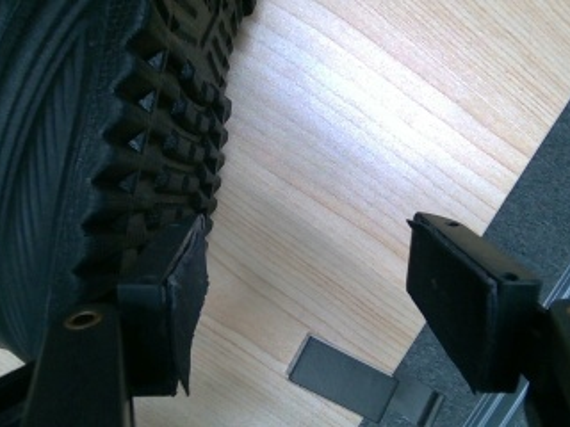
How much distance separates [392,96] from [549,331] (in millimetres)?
131

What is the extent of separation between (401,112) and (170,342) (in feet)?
0.481

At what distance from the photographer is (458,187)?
0.178 meters

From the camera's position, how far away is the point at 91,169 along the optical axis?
2.96 inches

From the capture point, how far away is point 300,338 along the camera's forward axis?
167 millimetres

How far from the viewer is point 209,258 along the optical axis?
0.164m

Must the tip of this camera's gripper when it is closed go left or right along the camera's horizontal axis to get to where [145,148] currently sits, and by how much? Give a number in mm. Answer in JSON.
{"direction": "left", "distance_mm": 38}

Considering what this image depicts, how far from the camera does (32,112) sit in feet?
0.256

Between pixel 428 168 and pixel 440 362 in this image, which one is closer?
pixel 428 168

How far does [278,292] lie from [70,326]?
0.354 feet

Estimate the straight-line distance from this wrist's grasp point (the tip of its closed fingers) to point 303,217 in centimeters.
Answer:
5.7

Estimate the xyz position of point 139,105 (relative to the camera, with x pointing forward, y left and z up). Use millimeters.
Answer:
(84, 32, 24)

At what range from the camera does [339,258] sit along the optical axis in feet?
0.559

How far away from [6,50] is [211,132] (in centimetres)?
6.5

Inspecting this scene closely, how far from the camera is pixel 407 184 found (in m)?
0.175

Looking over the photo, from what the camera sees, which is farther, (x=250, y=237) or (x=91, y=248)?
(x=250, y=237)

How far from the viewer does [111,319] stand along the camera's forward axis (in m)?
0.065

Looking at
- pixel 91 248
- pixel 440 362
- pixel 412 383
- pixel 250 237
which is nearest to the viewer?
pixel 91 248

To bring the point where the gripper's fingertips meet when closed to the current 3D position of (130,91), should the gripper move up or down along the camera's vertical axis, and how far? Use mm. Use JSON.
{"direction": "up", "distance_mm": 32}

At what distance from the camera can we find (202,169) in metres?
0.134

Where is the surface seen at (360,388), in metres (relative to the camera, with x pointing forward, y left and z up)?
(0.167, -0.033, -0.076)

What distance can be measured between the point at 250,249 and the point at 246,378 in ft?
0.178

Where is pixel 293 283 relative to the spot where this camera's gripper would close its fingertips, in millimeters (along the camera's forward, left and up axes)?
(55, 3, -24)

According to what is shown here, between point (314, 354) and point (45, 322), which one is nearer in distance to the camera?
point (45, 322)

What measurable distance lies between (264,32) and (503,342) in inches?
5.90

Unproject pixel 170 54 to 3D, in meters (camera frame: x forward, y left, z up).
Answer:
(0.093, 0.028, 0.039)

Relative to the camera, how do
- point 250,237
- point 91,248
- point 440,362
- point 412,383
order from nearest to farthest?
point 91,248 < point 250,237 < point 412,383 < point 440,362
